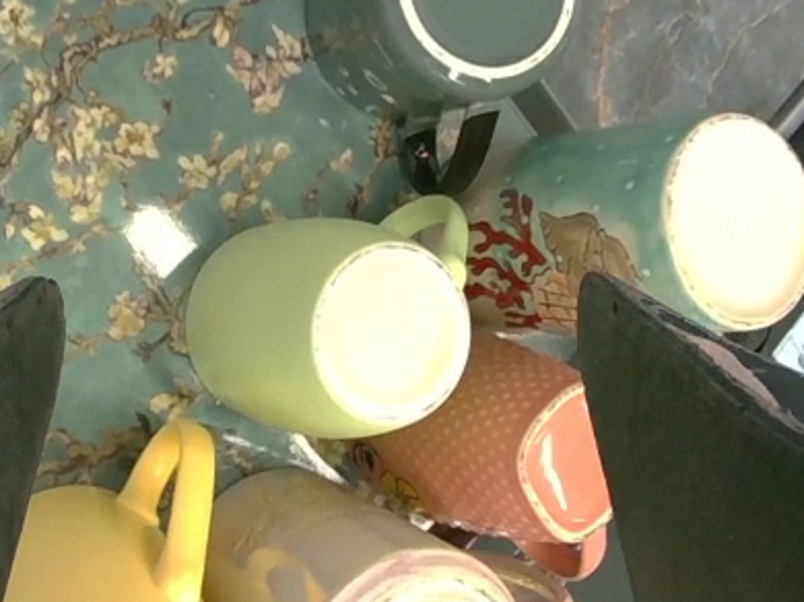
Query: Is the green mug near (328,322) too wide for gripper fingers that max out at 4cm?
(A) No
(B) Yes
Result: (B)
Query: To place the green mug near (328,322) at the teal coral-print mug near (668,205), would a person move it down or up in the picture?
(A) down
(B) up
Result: (B)
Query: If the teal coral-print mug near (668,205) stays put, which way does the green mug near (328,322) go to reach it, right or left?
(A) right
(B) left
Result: (A)
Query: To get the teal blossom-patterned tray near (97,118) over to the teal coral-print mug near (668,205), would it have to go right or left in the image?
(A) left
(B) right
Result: (B)
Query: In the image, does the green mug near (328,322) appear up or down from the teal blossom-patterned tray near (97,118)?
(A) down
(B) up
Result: (A)
